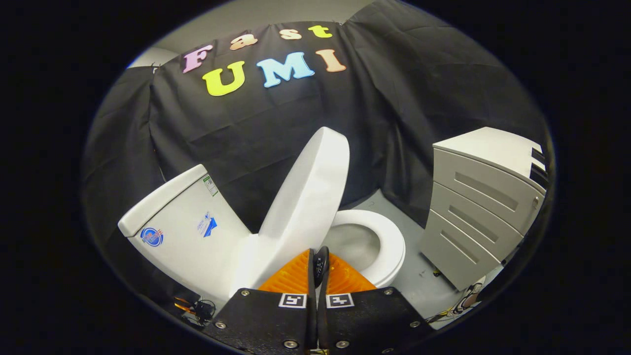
> Does the spot at pixel (x=353, y=144) lie beyond 50 centimetres of the camera? (yes/no)
yes
> Compute the depth of the spot at pixel (x=401, y=210) in camera coordinates. In centimetres, please.
94.8 centimetres
> Say how much deeper the spot at pixel (x=355, y=110) sits than the spot at pixel (x=210, y=166). In centimetres, please.
16.4 centimetres
> What's the camera's distance to the spot at pixel (x=349, y=189)? In centimetres, please.
114.4 centimetres
> what depth is the spot at pixel (x=291, y=300) at
In centimetres, please.
6.0 centimetres
